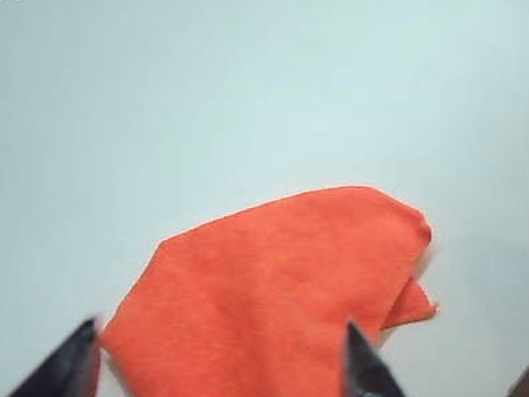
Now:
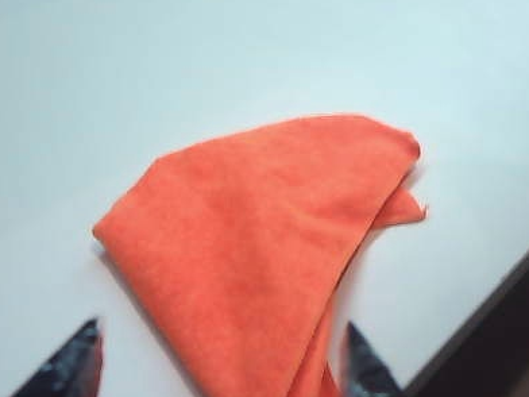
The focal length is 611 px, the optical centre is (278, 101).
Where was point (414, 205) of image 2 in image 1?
[425, 301]
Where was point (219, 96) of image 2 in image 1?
[223, 154]
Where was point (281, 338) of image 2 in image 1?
out of view
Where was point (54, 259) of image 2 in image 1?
hidden
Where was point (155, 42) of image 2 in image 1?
[156, 82]
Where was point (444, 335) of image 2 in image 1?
out of view
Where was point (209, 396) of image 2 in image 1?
out of view
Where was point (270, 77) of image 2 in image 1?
[276, 130]
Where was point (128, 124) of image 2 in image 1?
[131, 191]
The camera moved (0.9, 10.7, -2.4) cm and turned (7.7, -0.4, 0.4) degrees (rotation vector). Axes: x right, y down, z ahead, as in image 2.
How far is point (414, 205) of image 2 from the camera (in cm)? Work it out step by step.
Same point in image 1: (425, 301)
Lens distortion: small
Without the rotation = (425, 301) rotated by (-7.7, 0.4, -0.4) degrees = (440, 396)
Disparity in y = 396 - 205 = 191 px
Pixels from centre = 396 - 101 = 295 px
Depth = (focal length × move down - pixels from centre × move ahead) / disparity = (611 × 10.7 - 295 × (-2.4)) / 191 = (6537.7 - (-708)) / 191 = 7245.7 / 191 = 37.9 cm
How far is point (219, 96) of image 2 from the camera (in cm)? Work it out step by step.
Same point in image 1: (223, 154)
Lens distortion: small
Without the rotation = (223, 154) rotated by (-7.7, 0.4, -0.4) degrees = (227, 239)
Disparity in y = 239 - 96 = 143 px
Pixels from centre = 239 - 101 = 138 px
Depth = (focal length × move down - pixels from centre × move ahead) / disparity = (611 × 10.7 - 138 × (-2.4)) / 143 = (6537.7 - (-331.2)) / 143 = 6868.9 / 143 = 48.0 cm
